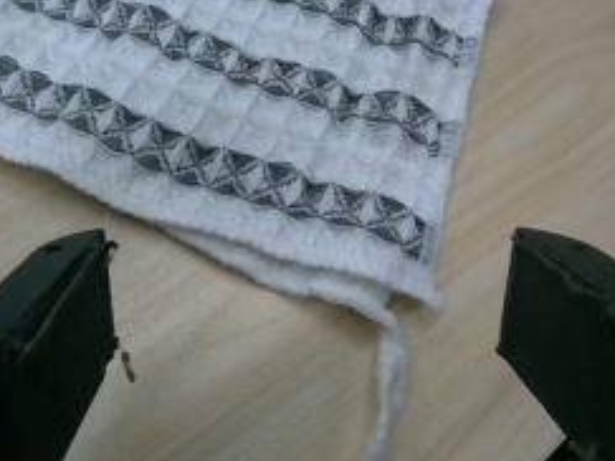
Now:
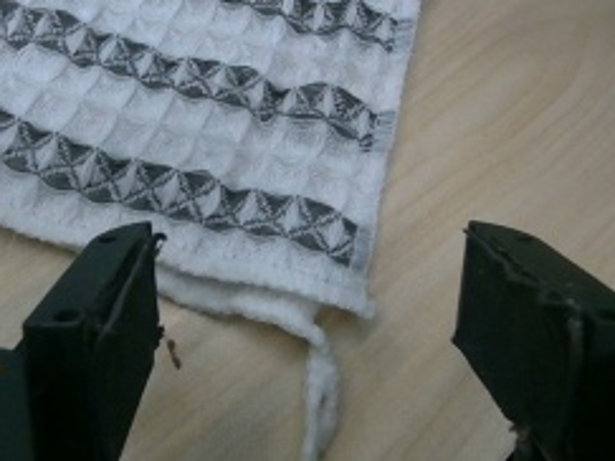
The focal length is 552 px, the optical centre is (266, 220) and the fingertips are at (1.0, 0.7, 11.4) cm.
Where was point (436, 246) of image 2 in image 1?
[494, 249]
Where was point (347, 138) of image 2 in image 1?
[418, 142]
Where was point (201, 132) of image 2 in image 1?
[283, 128]
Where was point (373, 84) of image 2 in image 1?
[440, 96]
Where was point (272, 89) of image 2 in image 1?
[347, 93]
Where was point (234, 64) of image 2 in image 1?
[313, 67]
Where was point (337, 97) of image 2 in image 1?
[409, 104]
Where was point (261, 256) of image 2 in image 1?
[340, 244]
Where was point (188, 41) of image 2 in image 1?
[270, 43]
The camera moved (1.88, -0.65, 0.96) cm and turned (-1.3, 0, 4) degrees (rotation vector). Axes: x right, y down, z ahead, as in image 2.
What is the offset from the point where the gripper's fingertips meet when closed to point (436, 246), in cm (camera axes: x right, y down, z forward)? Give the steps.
Same point in image 1: (494, 249)
Lens distortion: small
With the camera's turn undone = (494, 249) rotated by (1.3, 0, -4) degrees = (495, 221)
Disparity in x = 495 − 436 = 59 px
Pixels from centre = 495 − 266 = 229 px
Depth = (focal length × move right − pixels from centre × move ahead) ÷ disparity = (552 × 1.88 − 229 × 0.96) ÷ 59 = (1037.76 − 219.84) ÷ 59 = 817.92 ÷ 59 = 13.9 cm
Right of the camera = (x − centre x) × depth ÷ focal length = (436 − 266) × 13.9 ÷ 552 = 4.3 cm
Down from the camera = (y − centre y) × depth ÷ focal length = (246 − 220) × 13.9 ÷ 552 = 0.7 cm
From the fingertips = (right, down, depth) − fingertips = (4.3, 0.7, 13.9) − (1.0, 0.7, 11.4) = (3.3, 0.0, 2.5) cm
Is that point where the fingertips would close? no
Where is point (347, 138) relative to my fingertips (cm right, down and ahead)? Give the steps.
Same point in image 1: (418, 142)
Lens distortion: small
With the camera's turn undone = (418, 142) rotated by (1.3, 0, -4) degrees = (412, 119)
Disparity in x = 412 − 347 = 65 px
Pixels from centre = 412 − 266 = 146 px
Depth = (focal length × move right − pixels from centre × move ahead) ÷ disparity = (552 × 1.88 − 146 × 0.96) ÷ 65 = (1037.76 − 140.16) ÷ 65 = 897.6 ÷ 65 = 13.8 cm
Right of the camera = (x − centre x) × depth ÷ focal length = (347 − 266) × 13.8 ÷ 552 = 2.0 cm
Down from the camera = (y − centre y) × depth ÷ focal length = (138 − 220) × 13.8 ÷ 552 = -2.1 cm
From the fingertips = (right, down, depth) − fingertips = (2.0, -2.1, 13.8) − (1.0, 0.7, 11.4) = (1.0, -2.8, 2.4) cm
Is that point where the fingertips would close? no
